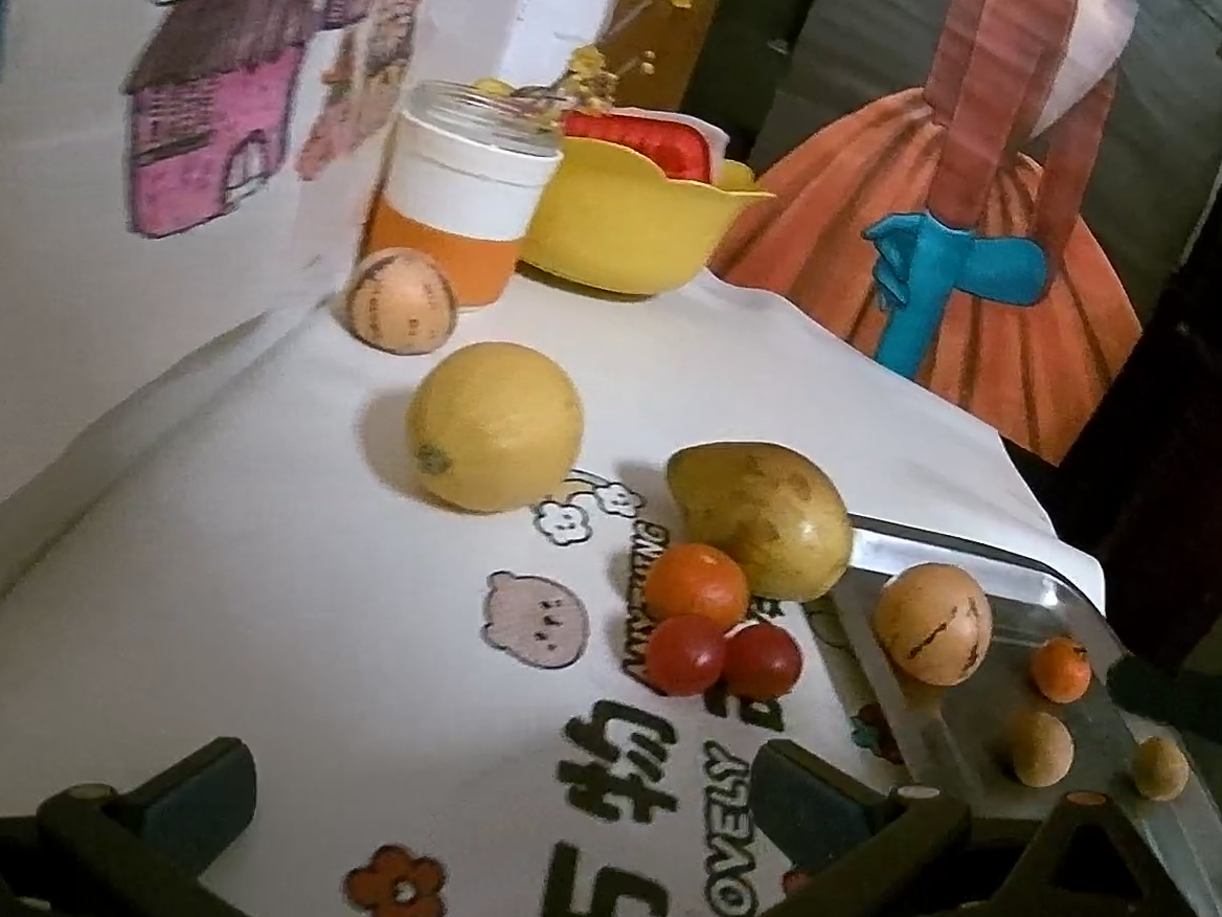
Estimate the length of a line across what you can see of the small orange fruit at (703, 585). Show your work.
True span ≈ 3.3 cm
Endpoints: (646, 578), (748, 592)
Span in the image = sqrt((748 - 646)^2 + (592 - 578)^2) = 103 px
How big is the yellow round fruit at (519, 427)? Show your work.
True span ≈ 5.6 cm
Endpoints: (406, 427), (582, 427)
Span in the image = 582 - 406 = 176 px
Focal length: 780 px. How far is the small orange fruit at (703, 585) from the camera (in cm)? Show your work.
Distance from the camera = focal length * true span / span in the image = 780 * 3.3 / 103 = 25.0 cm
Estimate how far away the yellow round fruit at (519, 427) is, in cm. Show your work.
Distance from the camera = focal length * true span / span in the image = 780 * 5.6 / 176 = 24.8 cm
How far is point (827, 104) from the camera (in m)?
0.671
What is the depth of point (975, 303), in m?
0.770
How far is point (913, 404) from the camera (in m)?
0.529
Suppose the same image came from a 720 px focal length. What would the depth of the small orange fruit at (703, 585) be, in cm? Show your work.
Distance from the camera = focal length * true span / span in the image = 720 * 3.3 / 103 = 23.1 cm
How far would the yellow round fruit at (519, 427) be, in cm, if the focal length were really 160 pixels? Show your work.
Distance from the camera = focal length * true span / span in the image = 160 * 5.6 / 176 = 5.1 cm
